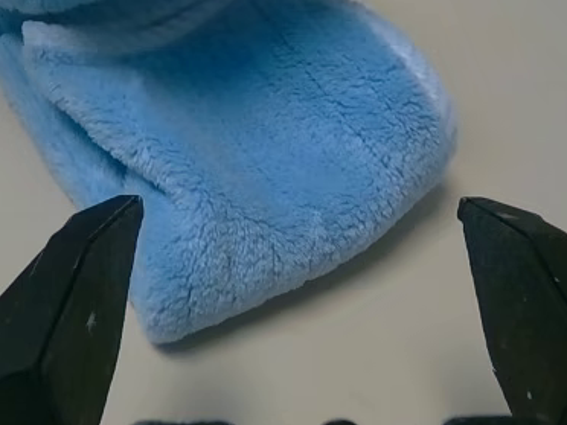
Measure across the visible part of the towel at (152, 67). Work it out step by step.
True size ≈ 14.6 cm
Endpoints: (2, 87), (403, 36)
Size in the image = √((403 − 2)² + (87 − 36)²) = 404 px
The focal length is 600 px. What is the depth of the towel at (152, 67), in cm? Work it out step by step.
Distance from the camera = focal length × true size ÷ size in the image = 600 × 14.6 ÷ 404 = 21.7 cm
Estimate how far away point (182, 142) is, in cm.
19.0
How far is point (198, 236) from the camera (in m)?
0.17
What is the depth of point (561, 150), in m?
0.25
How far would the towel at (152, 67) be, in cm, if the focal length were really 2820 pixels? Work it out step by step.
Distance from the camera = focal length × true size ÷ size in the image = 2820 × 14.6 ÷ 404 = 101.9 cm
